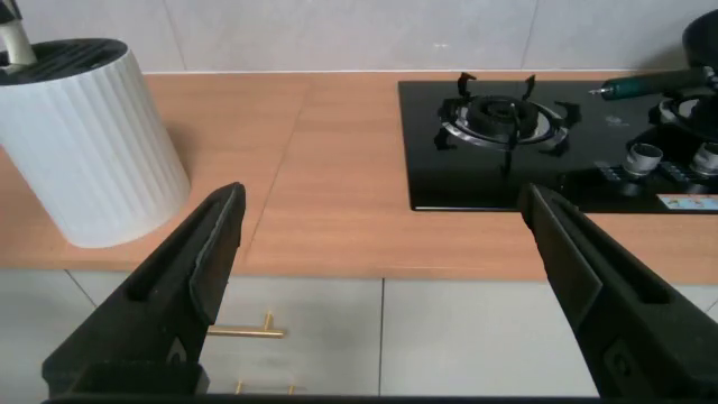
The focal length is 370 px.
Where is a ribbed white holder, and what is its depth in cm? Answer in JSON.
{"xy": [83, 134], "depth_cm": 36.1}
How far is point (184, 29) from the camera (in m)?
0.832
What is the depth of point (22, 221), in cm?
45.5
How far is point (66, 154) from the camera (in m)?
0.364
